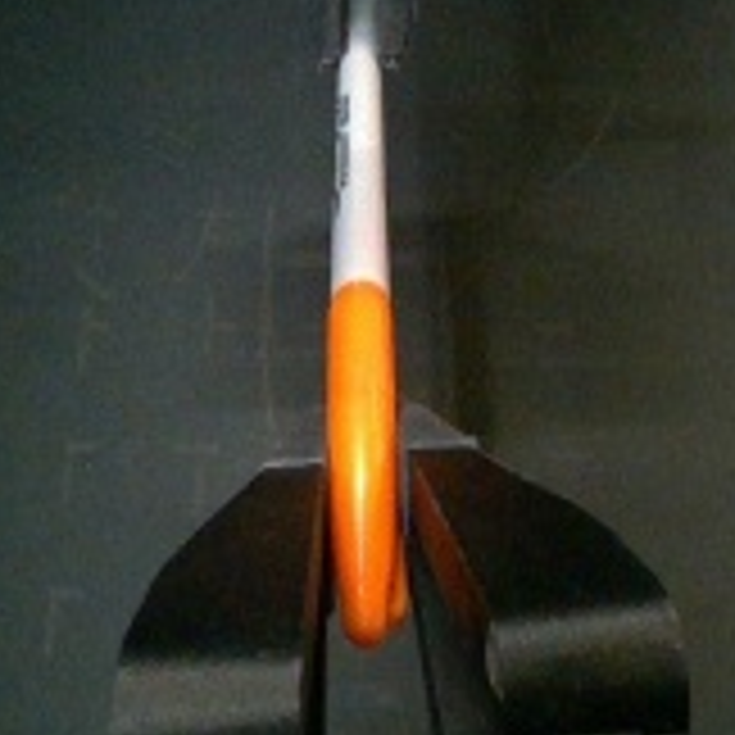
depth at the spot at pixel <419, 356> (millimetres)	214
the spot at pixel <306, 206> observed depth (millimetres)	226
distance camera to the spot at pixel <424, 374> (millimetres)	212
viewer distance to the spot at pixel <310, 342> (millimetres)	215
